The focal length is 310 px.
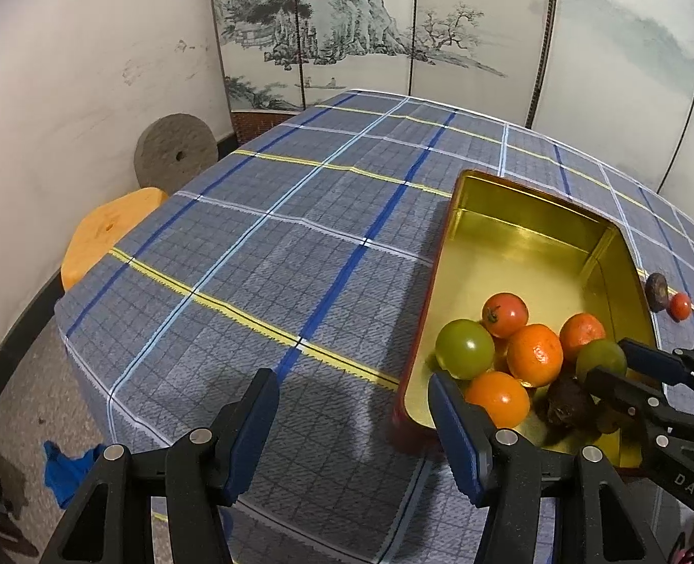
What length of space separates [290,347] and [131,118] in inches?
58.31

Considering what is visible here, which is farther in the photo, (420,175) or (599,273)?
(420,175)

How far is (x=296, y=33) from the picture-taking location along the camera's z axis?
100.2cm

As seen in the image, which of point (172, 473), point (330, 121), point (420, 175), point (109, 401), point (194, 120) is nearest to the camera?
point (172, 473)

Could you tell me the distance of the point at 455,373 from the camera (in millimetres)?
165

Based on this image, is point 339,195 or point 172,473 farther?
point 339,195

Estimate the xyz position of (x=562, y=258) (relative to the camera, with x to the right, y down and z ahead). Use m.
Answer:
(0.211, -0.025, 0.252)

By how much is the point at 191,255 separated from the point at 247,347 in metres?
0.120

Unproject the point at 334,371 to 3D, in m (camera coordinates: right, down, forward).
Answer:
(-0.008, 0.056, 0.190)

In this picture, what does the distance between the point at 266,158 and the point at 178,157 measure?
1.250 metres

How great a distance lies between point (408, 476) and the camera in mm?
145

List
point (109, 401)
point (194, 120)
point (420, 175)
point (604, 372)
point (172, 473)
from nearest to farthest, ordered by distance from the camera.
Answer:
1. point (172, 473)
2. point (604, 372)
3. point (109, 401)
4. point (420, 175)
5. point (194, 120)

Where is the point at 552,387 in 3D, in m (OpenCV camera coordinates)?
(0.127, 0.064, 0.154)

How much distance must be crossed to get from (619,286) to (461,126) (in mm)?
380

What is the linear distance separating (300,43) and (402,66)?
0.464 meters

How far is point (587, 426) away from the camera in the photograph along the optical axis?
13.3 centimetres

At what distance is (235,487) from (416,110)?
0.598 meters

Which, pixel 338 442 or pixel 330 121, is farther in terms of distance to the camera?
pixel 330 121

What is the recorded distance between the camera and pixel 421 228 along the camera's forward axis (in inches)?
10.95

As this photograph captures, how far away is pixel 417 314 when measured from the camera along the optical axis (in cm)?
21.7

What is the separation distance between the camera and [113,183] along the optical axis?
1.074 meters

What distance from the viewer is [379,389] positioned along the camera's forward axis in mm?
181

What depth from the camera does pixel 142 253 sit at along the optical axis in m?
0.267
